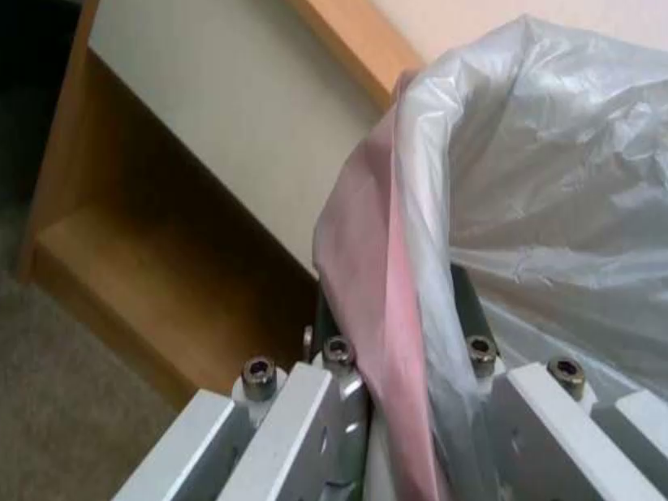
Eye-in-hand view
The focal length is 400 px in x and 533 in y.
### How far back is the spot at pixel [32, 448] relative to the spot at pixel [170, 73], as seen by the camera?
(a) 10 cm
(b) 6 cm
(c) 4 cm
b

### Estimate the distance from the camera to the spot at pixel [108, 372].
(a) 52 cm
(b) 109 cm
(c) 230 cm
a

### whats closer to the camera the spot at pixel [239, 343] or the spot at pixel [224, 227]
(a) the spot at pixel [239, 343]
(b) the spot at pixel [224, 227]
a

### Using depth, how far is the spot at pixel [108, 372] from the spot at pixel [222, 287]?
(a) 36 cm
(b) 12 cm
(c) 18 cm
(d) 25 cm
c

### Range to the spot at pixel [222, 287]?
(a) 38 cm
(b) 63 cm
b

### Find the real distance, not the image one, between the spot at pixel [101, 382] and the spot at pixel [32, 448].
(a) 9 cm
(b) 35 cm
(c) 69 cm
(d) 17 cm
a

